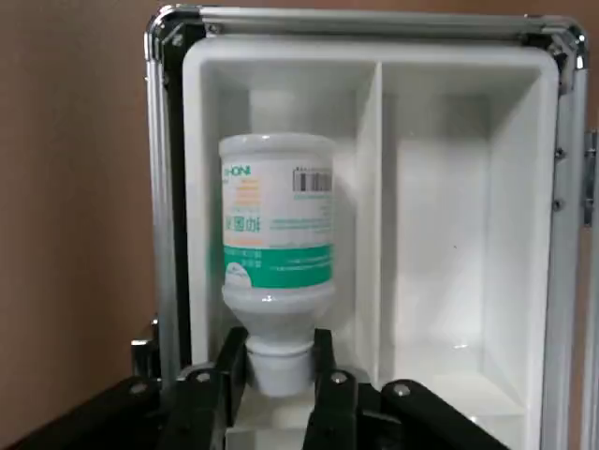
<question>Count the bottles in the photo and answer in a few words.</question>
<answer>One bottle</answer>
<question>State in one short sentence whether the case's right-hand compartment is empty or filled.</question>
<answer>The right-hand compartment is empty.</answer>
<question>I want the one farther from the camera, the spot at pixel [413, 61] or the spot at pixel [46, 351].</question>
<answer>The spot at pixel [46, 351].</answer>
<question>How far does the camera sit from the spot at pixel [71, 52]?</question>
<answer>0.229 m.</answer>
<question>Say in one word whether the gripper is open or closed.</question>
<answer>Open</answer>
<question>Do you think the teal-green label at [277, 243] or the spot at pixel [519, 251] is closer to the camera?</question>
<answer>The teal-green label at [277, 243].</answer>
